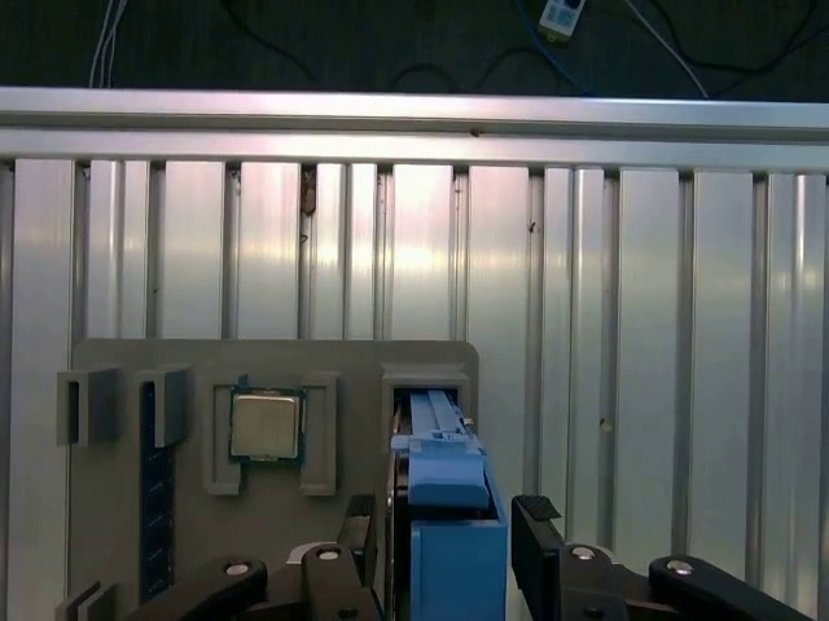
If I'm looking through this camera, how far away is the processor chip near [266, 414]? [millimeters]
247 mm
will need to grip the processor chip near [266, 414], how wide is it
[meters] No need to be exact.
0.03 m
